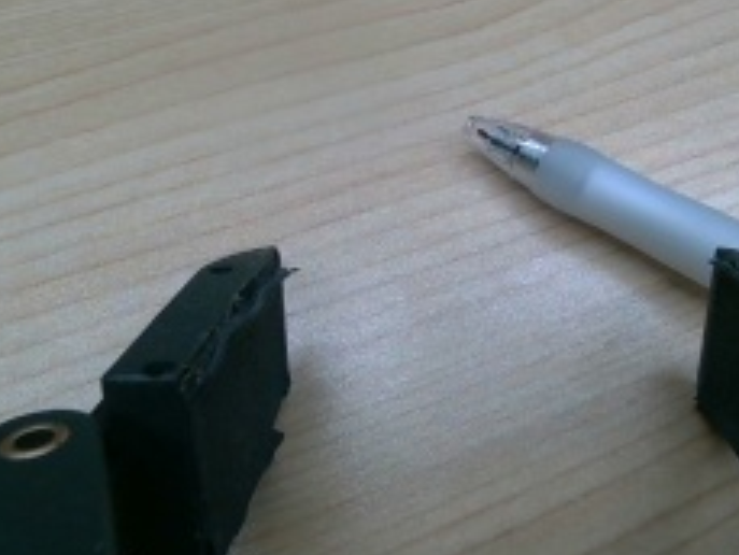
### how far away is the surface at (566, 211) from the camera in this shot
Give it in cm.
11.6

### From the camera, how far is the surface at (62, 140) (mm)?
136

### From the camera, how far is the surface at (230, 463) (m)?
0.077

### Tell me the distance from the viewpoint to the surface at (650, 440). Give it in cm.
10.1

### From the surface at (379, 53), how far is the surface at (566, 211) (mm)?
53

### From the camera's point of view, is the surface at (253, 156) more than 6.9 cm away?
Yes

